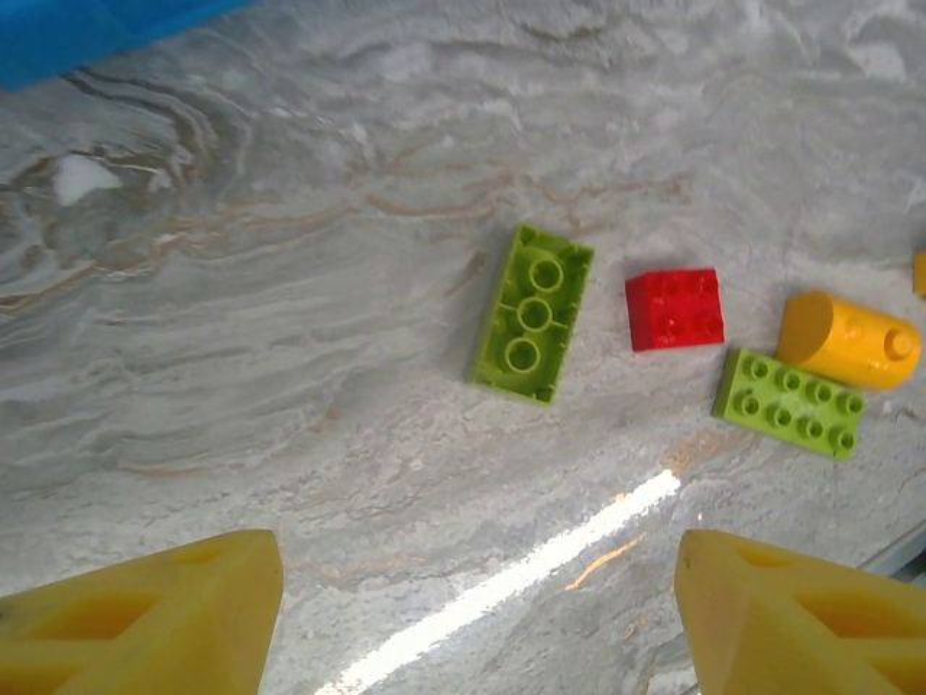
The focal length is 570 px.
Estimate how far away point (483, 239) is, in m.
0.235
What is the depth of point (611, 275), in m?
0.243
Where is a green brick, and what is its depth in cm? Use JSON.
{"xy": [534, 312], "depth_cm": 22.0}
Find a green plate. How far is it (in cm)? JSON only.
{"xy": [790, 403], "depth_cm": 24.2}
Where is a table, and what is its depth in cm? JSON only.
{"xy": [291, 217], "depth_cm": 22.2}
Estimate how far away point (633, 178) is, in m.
0.249
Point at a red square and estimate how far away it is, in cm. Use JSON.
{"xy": [674, 309], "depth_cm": 22.7}
